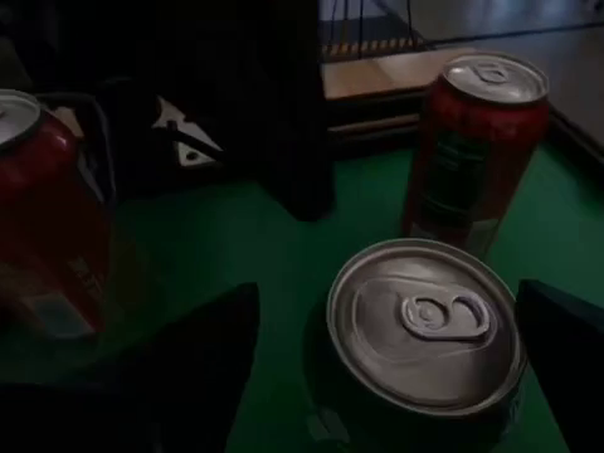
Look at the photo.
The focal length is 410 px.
(1) Find the distance between pixel x=505, y=308 and the camera.
Solution: 113 mm
(2) What distance separates pixel x=107, y=344 from the camera?
Solution: 248 mm
(3) Figure out whether pixel x=466, y=292 or pixel x=380, y=61 is nearer the camera.
Solution: pixel x=466, y=292
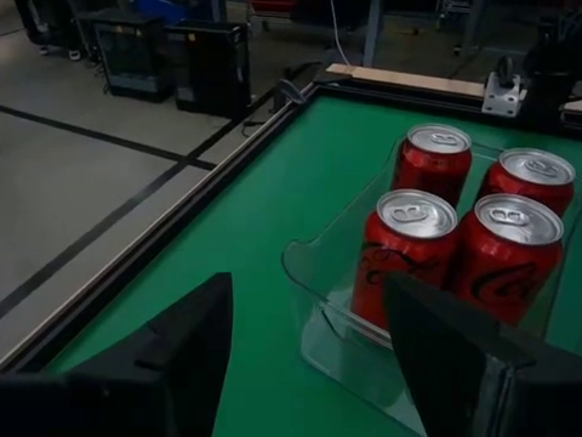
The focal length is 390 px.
(4) Find the distance between pixel x=137, y=125 and the camera.
Solution: 2580 mm
(5) What distance separates pixel x=11, y=185 from the camera?
Solution: 2057 mm
(6) Figure out whether pixel x=572, y=327 or pixel x=542, y=33 is nearer the camera.
Solution: pixel x=572, y=327
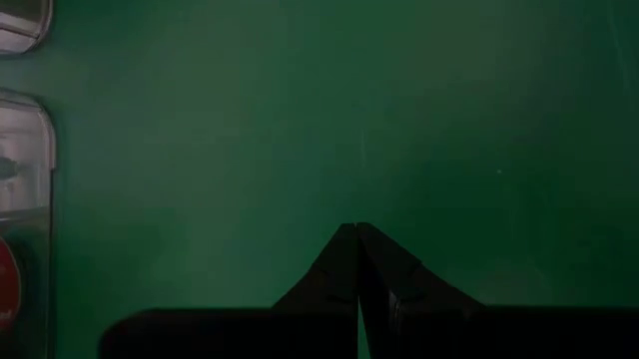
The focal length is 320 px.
(7) Find the distance between pixel x=190, y=77 and the camera.
Solution: 157 mm
(8) What distance separates pixel x=54, y=147 from the camera?
Solution: 192 mm
(9) Figure out whether pixel x=173, y=91 or pixel x=610, y=275 is nearer the camera.
Solution: pixel x=610, y=275
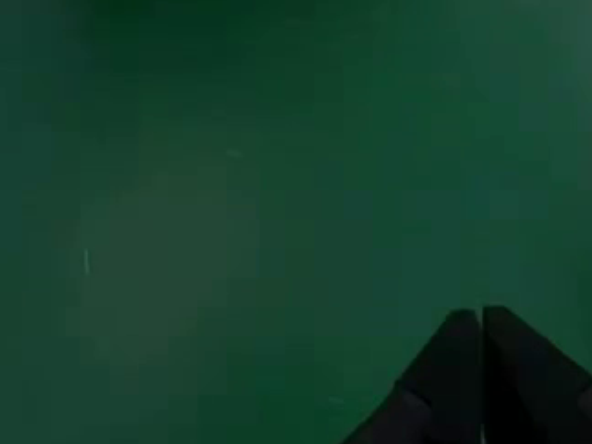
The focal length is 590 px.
(10) Find the distance between pixel x=141, y=59 and the camera.
Solution: 237 mm
(11) What distance separates pixel x=563, y=322 from the camera?
Solution: 224 mm
